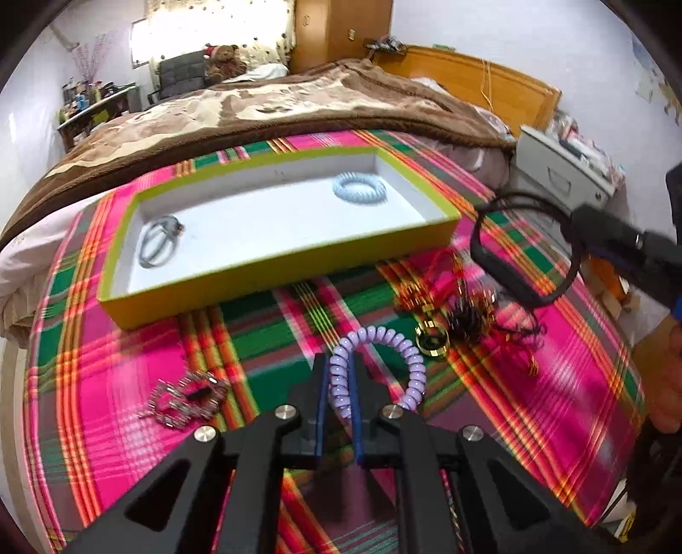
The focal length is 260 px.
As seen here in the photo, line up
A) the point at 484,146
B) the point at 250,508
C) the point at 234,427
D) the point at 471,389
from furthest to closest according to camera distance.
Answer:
the point at 484,146 > the point at 471,389 > the point at 234,427 > the point at 250,508

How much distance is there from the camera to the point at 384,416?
0.075m

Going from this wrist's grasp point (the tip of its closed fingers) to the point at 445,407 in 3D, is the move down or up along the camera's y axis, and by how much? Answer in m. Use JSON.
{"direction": "down", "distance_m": 0.031}

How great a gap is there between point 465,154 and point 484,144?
97mm

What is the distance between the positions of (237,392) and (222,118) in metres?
0.840

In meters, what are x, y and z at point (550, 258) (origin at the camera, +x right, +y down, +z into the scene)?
(0.252, -0.042, 0.232)

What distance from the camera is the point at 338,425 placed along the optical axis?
0.123 metres

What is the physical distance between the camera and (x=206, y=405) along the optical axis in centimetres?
11.8

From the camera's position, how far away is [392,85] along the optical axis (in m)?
1.009

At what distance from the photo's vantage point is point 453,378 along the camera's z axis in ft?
0.467

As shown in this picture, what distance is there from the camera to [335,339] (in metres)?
0.154

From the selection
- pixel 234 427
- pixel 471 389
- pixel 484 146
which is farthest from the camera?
pixel 484 146

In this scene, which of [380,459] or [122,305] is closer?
[380,459]

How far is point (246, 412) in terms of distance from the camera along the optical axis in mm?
121

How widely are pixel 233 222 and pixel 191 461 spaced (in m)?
0.199

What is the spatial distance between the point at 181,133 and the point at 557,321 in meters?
0.883

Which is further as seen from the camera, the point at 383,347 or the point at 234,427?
the point at 383,347

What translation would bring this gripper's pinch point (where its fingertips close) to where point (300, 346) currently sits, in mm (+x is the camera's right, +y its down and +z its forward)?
(-21, -4, 19)

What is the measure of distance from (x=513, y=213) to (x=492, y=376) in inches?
9.83

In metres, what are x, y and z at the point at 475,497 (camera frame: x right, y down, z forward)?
(0.033, 0.049, 0.042)

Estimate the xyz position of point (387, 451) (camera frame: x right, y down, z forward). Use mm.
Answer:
(15, 46, 65)

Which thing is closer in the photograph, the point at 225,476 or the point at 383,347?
the point at 225,476

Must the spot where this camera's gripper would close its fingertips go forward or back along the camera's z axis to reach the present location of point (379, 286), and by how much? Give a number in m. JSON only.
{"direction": "forward", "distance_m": 0.051}

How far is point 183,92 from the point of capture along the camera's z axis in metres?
1.379

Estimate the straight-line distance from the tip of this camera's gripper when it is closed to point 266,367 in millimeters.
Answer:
41

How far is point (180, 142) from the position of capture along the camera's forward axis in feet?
1.242

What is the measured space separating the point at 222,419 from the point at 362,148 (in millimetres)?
292
